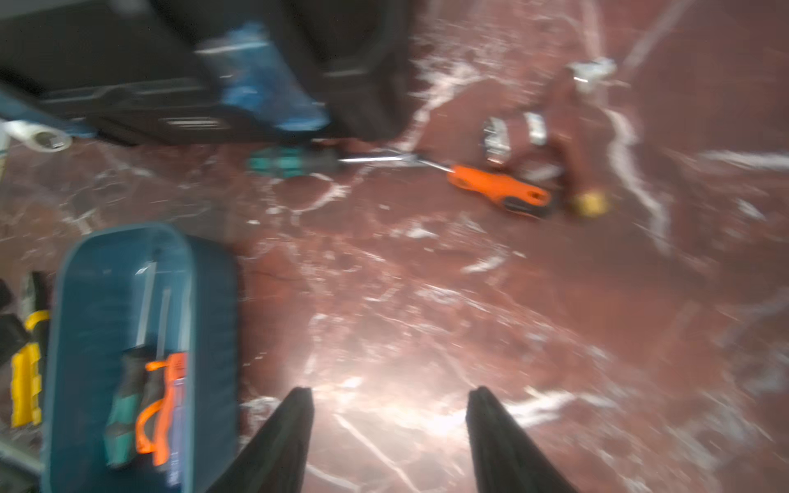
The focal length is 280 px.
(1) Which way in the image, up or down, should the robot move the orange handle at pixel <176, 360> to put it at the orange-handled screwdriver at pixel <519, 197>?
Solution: up
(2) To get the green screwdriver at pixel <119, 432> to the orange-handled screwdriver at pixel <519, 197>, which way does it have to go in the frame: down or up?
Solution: up
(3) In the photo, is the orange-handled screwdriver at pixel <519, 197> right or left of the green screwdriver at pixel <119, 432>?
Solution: right
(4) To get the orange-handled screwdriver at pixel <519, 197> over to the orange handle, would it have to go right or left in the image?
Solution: left
